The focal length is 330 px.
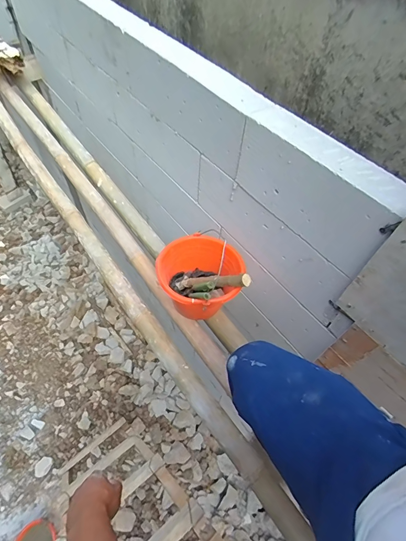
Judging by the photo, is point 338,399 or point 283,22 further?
point 283,22

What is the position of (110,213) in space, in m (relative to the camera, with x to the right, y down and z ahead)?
(-0.346, -0.214, 1.227)

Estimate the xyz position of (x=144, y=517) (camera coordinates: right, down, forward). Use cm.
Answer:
(-41.3, 173.2, 228.6)

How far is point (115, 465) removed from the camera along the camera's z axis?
2451 mm

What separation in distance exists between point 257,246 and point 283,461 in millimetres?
588

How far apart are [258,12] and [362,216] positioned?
2.389ft

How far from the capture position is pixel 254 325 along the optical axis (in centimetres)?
123.5

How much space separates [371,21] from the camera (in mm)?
708

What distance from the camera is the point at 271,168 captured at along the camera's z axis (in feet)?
2.593

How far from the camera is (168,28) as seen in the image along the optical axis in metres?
1.289

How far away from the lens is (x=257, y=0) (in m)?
0.942

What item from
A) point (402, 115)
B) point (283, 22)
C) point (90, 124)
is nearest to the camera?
point (402, 115)

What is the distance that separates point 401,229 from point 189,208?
79.0 cm

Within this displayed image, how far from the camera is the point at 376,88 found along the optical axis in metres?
0.764

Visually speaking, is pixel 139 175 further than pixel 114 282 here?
Yes

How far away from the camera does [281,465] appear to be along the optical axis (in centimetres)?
55.6

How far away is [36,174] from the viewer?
138.3 centimetres

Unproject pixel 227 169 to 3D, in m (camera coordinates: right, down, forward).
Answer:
(0.068, -0.289, 0.940)

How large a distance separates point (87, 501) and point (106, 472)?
92.77 inches

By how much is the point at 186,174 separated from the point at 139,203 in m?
0.633

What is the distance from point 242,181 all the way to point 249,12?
0.527m

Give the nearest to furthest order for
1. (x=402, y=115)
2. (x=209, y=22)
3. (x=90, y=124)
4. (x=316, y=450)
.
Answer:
(x=316, y=450) < (x=402, y=115) < (x=209, y=22) < (x=90, y=124)

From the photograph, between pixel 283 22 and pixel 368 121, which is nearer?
pixel 368 121
